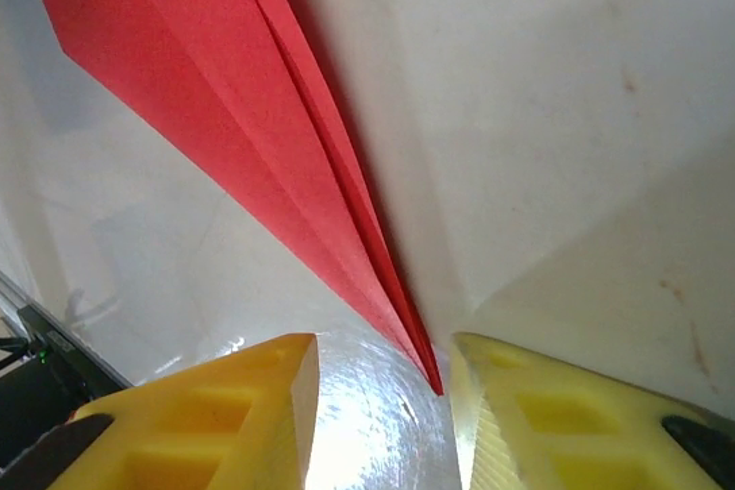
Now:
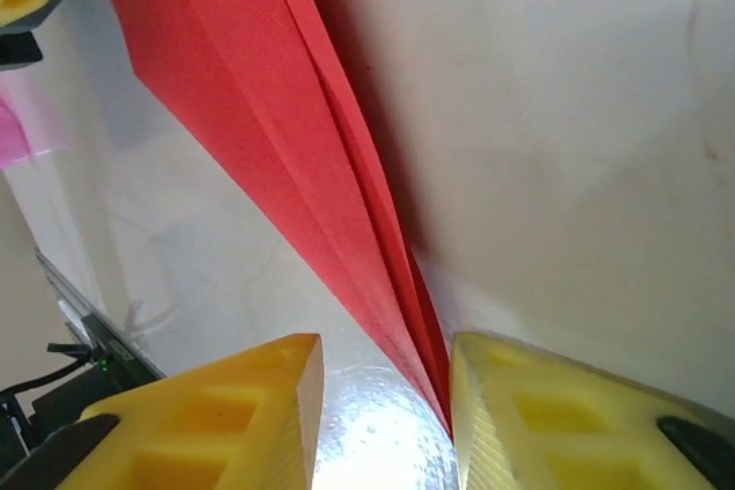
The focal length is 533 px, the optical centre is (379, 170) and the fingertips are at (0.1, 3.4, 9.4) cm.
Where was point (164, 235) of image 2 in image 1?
[106, 222]
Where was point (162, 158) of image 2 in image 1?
[101, 142]
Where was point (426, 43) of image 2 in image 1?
out of view
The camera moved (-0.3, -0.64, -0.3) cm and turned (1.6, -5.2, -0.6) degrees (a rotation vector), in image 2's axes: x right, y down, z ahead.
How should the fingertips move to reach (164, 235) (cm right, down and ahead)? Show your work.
In image 1: (106, 222)
Lens distortion: small
Corrected for the turn = (106, 222) rotated by (-1.6, 5.2, 0.6) degrees = (163, 232)
Disparity in y = 232 - 235 = -3 px, too small to triangulate
Depth by eye ≈ 21.2 cm
Right of the camera = (x - centre x) × depth / focal length = (164 - 379) × 21.2 / 533 = -8.6 cm
Down from the camera = (y - centre y) × depth / focal length = (235 - 170) × 21.2 / 533 = 2.6 cm
Offset = (right, down, depth) - fingertips = (-8.6, 2.6, 21.2) - (0.1, 3.4, 9.4) = (-8.7, -0.8, 11.8) cm
Between the fingers? no
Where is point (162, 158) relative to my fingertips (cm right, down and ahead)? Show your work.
In image 1: (101, 142)
Lens distortion: small
Corrected for the turn = (101, 142) rotated by (-1.6, 5.2, 0.6) degrees = (160, 155)
Disparity in y = 155 - 158 = -3 px, too small to triangulate
Depth by eye ≈ 17.9 cm
Right of the camera = (x - centre x) × depth / focal length = (162 - 379) × 17.9 / 533 = -7.3 cm
Down from the camera = (y - centre y) × depth / focal length = (158 - 170) × 17.9 / 533 = -0.4 cm
Offset = (right, down, depth) - fingertips = (-7.3, -0.4, 17.9) - (0.1, 3.4, 9.4) = (-7.4, -3.8, 8.5) cm
Between the fingers? no
